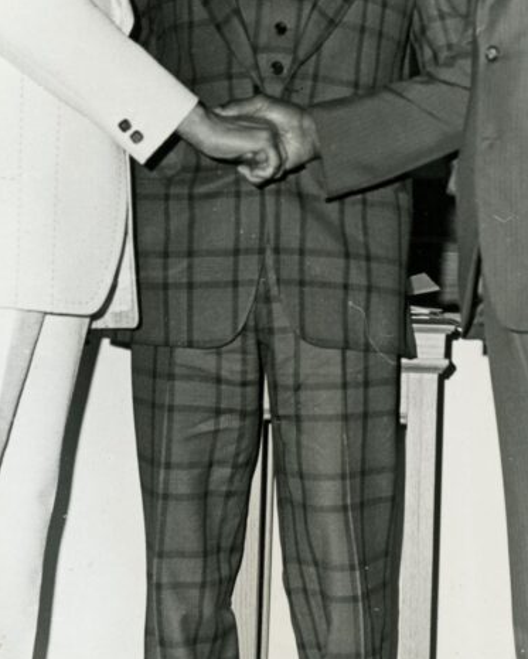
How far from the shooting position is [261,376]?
97.6 inches

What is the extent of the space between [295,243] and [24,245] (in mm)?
450

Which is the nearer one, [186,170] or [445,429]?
[186,170]

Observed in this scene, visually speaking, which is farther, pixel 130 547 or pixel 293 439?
pixel 130 547

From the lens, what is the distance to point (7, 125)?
2129 millimetres

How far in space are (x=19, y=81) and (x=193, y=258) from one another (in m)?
0.41

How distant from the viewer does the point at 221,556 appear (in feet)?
8.23

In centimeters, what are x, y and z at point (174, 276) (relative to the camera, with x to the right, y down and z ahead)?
(-13, -8, 243)

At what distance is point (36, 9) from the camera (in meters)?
2.10

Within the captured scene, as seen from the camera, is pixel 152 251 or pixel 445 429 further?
pixel 445 429

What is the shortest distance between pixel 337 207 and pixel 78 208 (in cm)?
43

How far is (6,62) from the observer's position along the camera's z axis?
2143 mm

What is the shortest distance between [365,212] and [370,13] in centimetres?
30

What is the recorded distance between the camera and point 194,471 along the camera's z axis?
2.46 m

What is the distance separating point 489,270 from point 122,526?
41.0 inches

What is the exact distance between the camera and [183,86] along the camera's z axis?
224 cm

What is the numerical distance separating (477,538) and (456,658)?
0.21 meters

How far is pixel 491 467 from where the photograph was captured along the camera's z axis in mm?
2923

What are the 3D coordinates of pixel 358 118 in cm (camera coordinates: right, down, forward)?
(13, -30, 237)

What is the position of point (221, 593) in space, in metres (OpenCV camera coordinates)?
(-0.06, 0.39, 2.52)

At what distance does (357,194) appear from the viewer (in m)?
2.45
